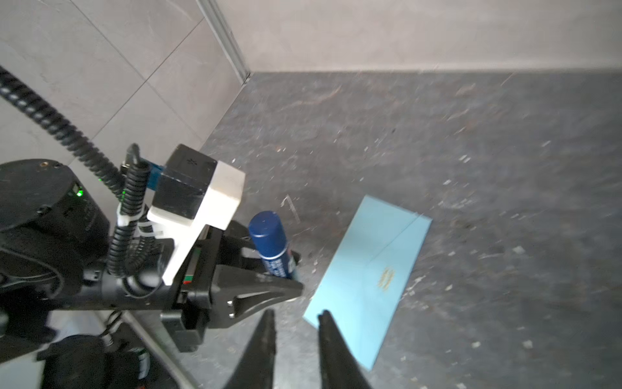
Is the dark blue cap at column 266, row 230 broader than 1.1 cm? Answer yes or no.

yes

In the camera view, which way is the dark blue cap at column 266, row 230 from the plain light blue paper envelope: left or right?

left

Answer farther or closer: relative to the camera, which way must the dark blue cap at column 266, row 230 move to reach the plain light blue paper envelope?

farther

